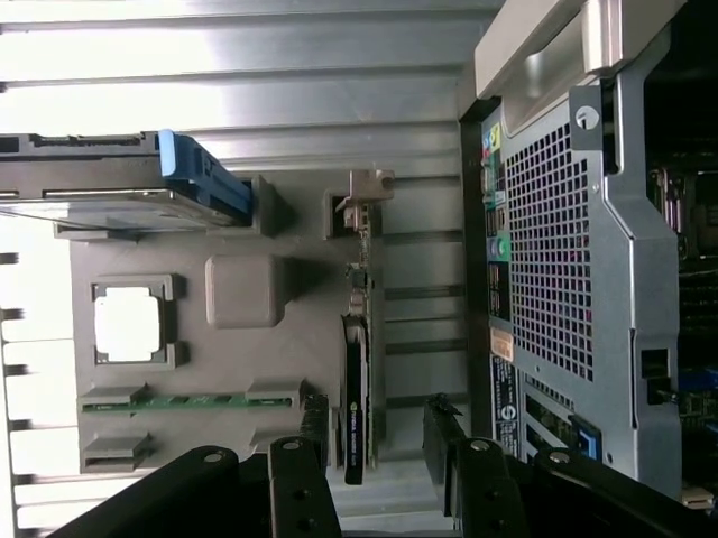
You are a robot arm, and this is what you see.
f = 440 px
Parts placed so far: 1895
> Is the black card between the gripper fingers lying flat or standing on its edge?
The black card is standing on its edge.
> How far off is the gpu at (x=358, y=381) from whoever took this picture in millimetres? Just the number.
238
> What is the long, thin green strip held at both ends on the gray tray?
A RAM stick
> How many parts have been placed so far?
So far, 1895 parts have been placed.
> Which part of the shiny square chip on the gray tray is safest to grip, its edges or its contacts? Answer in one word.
Edges
